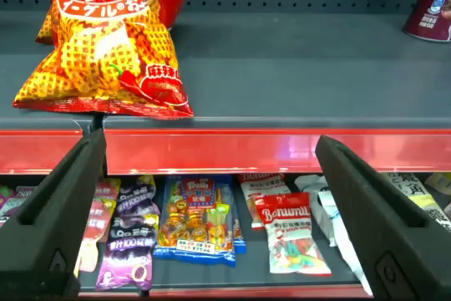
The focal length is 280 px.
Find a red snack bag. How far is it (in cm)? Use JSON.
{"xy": [296, 257], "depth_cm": 54.7}
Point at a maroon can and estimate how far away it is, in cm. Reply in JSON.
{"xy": [433, 23], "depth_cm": 36.8}
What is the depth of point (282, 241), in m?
0.563
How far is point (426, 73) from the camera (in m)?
0.313
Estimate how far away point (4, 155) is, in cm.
24.1
